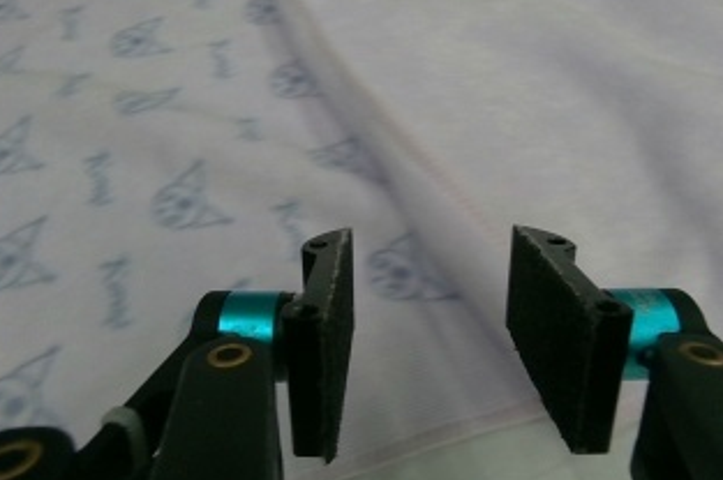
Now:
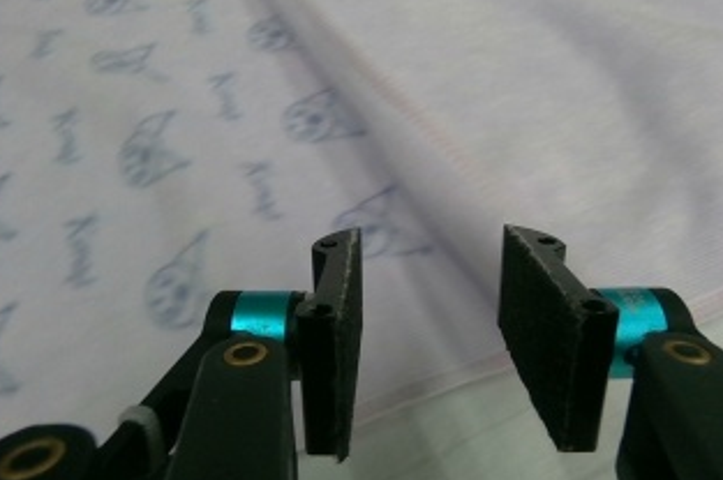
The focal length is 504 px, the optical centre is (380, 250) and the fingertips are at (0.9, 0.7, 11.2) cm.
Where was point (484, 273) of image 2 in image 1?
[498, 327]
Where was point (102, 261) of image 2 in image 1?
[138, 303]
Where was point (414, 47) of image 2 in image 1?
[434, 96]
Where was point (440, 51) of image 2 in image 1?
[459, 102]
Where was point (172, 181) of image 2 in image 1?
[201, 226]
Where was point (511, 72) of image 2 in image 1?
[530, 124]
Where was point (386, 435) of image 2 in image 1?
out of view
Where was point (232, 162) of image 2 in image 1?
[258, 209]
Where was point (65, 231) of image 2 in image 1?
[102, 273]
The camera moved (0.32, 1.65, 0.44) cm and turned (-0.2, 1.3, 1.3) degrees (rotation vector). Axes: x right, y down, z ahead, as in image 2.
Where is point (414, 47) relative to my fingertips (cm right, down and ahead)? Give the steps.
In image 1: (434, 96)
Lens distortion: small
Without the rotation = (434, 96) rotated by (0.2, -1.3, -1.3) degrees = (419, 93)
Shift in y = 93 - 47 = 46 px
Pixels from centre = 93 - 250 = -157 px
Depth = (focal length · move down - pixels from centre · move ahead) / shift = (504 · 1.65 - (-157) · 0.44) / 46 = (831.6 - (-69.08)) / 46 = 900.68 / 46 = 19.6 cm
Right of the camera = (x - centre x) · depth / focal length = (414 - 380) · 19.6 / 504 = 1.3 cm
Down from the camera = (y - centre y) · depth / focal length = (47 - 250) · 19.6 / 504 = -7.9 cm
From the fingertips = (right, down, depth) - fingertips = (1.3, -7.9, 19.6) - (0.9, 0.7, 11.2) = (0.4, -8.6, 8.4) cm
If I closed now, would that point be between the fingertips? no
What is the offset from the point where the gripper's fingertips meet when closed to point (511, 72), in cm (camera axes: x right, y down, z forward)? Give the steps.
In image 1: (530, 124)
Lens distortion: small
Without the rotation = (530, 124) rotated by (0.2, -1.3, -1.3) degrees = (515, 120)
Shift in y = 120 - 72 = 48 px
Pixels from centre = 120 - 250 = -130 px
Depth = (focal length · move down - pixels from centre · move ahead) / shift = (504 · 1.65 - (-130) · 0.44) / 48 = (831.6 - (-57.2)) / 48 = 888.8 / 48 = 18.5 cm
Right of the camera = (x - centre x) · depth / focal length = (511 - 380) · 18.5 / 504 = 4.8 cm
Down from the camera = (y - centre y) · depth / focal length = (72 - 250) · 18.5 / 504 = -6.5 cm
From the fingertips = (right, down, depth) - fingertips = (4.8, -6.5, 18.5) - (0.9, 0.7, 11.2) = (3.9, -7.2, 7.3) cm
If I closed now, would that point be between the fingertips? no
